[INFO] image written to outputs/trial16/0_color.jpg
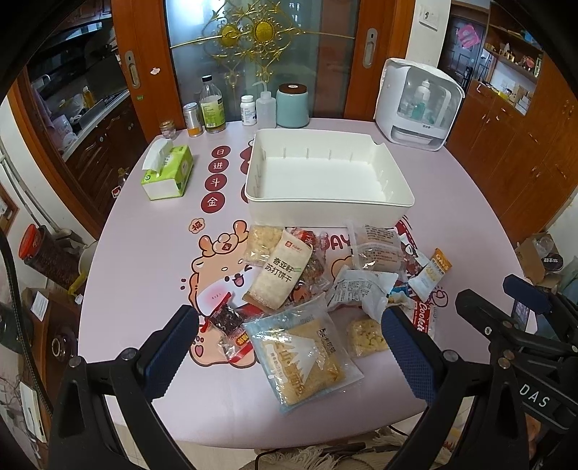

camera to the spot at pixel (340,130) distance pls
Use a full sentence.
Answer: The spot at pixel (340,130) appears at a camera distance of 66.6cm.
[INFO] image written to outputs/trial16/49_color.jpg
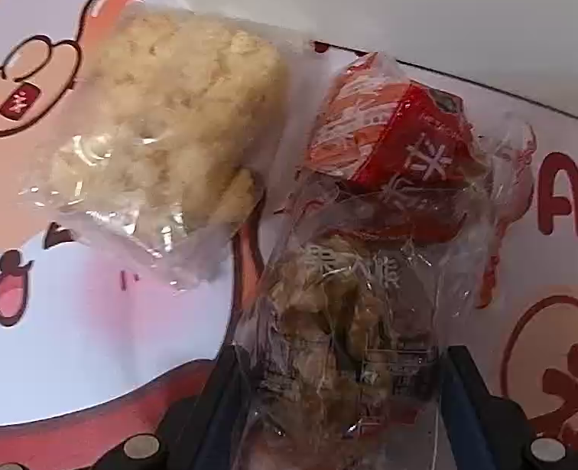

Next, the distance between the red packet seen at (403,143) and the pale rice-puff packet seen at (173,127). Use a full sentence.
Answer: distance from the red packet seen at (403,143) to the pale rice-puff packet seen at (173,127) is roughly 6.1cm
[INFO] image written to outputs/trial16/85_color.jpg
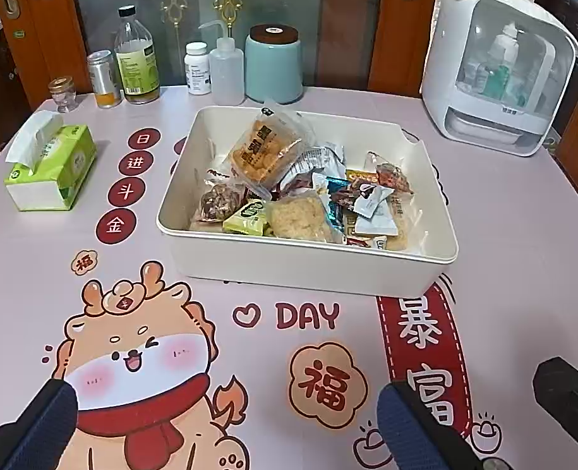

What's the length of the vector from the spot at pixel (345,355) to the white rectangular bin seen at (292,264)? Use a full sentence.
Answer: Measured point to point, the spot at pixel (345,355) and the white rectangular bin seen at (292,264) are 11.0cm apart.
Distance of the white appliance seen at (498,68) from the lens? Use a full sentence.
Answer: The distance between the lens and the white appliance seen at (498,68) is 59.3cm.
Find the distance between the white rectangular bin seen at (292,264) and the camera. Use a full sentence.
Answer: The picture puts the white rectangular bin seen at (292,264) at a depth of 39.9cm.
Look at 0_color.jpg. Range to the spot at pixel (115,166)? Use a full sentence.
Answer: From where the picture was taken, the spot at pixel (115,166) is about 121.5cm away.
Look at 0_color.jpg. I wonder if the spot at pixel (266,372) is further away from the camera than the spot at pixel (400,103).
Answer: No
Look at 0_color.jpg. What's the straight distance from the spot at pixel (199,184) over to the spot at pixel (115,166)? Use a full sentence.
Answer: The spot at pixel (199,184) and the spot at pixel (115,166) are 136.3cm apart.
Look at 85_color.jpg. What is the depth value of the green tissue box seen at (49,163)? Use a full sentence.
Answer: The depth at the green tissue box seen at (49,163) is 46.2cm.
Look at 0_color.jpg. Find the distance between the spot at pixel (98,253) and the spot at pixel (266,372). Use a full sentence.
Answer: The distance of the spot at pixel (98,253) from the spot at pixel (266,372) is about 46.4cm.
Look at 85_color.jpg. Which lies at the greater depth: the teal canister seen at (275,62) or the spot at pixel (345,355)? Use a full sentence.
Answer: For the teal canister seen at (275,62) versus the spot at pixel (345,355), the deeper object is the teal canister seen at (275,62).
